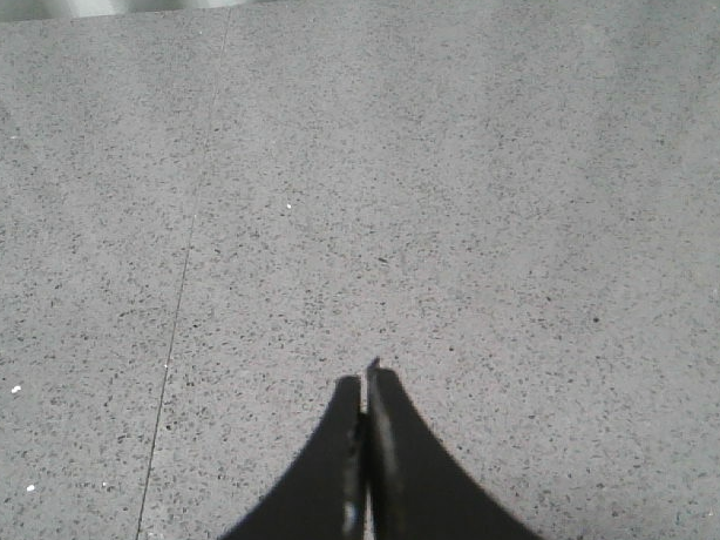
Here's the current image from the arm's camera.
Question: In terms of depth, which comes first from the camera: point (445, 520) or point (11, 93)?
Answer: point (445, 520)

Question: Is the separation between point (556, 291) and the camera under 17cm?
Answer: nope

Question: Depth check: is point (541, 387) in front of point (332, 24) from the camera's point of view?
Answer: yep

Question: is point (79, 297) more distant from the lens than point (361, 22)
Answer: nope

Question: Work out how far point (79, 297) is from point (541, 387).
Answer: ~27.2cm

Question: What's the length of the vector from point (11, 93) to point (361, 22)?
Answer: ~32.3cm

